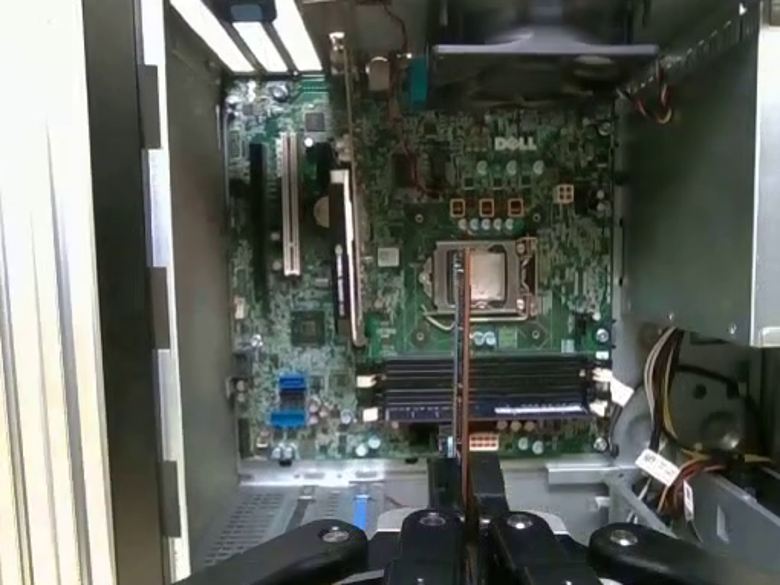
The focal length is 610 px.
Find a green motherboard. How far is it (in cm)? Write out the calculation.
Position in the image: (511, 186)
Opposite edges: (231, 268), (611, 268)
Span in the image = 611 - 231 = 380 px
True span ≈ 24.4 cm
Distance from the camera = focal length * true span / span in the image = 610 * 24.4 / 380 = 39.2 cm
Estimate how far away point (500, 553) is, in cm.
11.0
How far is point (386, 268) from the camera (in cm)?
38.8
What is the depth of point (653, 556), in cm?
10.4
